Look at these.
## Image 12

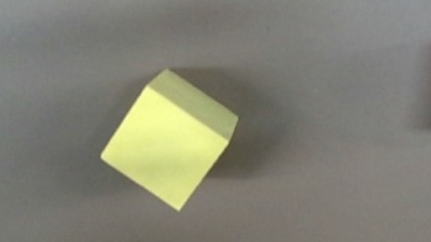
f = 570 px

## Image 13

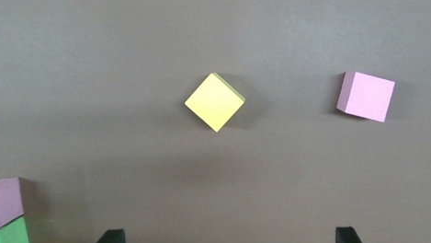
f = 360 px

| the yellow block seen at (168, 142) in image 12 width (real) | 0.064 meters |
